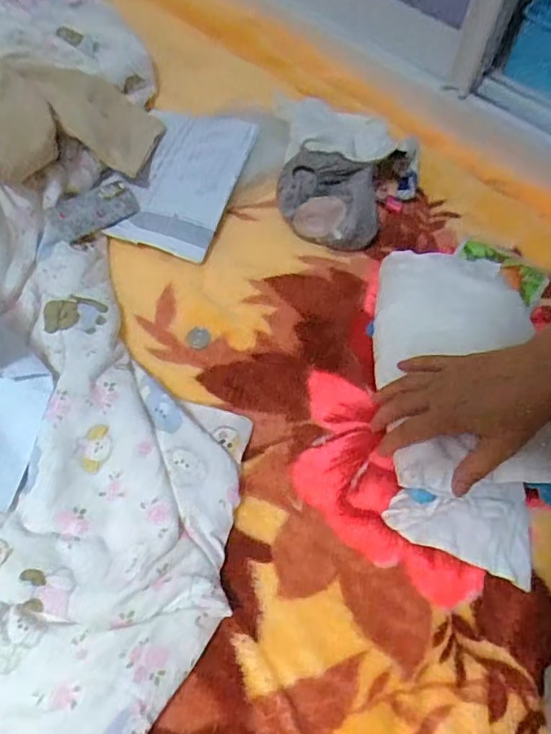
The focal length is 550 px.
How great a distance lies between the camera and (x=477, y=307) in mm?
516

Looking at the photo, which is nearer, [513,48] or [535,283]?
[535,283]

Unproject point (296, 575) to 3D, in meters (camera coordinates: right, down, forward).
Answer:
(0.017, 0.171, 0.451)

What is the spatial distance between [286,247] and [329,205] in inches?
2.61

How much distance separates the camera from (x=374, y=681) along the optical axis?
419 millimetres

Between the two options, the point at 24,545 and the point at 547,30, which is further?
the point at 547,30

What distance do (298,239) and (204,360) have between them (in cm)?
17.9

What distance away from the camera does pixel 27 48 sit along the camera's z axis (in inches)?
26.65

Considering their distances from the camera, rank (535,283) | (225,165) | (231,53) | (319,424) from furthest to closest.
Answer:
(231,53) > (225,165) > (535,283) > (319,424)

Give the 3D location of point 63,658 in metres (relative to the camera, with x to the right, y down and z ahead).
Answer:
(-0.144, 0.198, 0.374)

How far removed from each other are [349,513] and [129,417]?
0.675ft

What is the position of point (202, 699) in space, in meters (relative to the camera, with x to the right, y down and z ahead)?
(-0.054, 0.244, 0.405)

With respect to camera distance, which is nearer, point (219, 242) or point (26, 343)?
point (26, 343)

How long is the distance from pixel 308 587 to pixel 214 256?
0.358m

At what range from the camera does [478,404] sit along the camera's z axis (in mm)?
419

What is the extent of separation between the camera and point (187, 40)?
34.57 inches

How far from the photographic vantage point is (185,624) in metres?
0.404

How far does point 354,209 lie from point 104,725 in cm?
52.1

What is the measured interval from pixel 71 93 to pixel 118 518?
464mm

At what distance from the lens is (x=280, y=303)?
0.576 m

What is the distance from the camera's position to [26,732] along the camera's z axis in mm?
357

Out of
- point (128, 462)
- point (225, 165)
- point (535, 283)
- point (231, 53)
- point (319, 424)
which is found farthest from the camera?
point (231, 53)

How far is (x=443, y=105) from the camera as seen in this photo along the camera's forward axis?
0.711 m
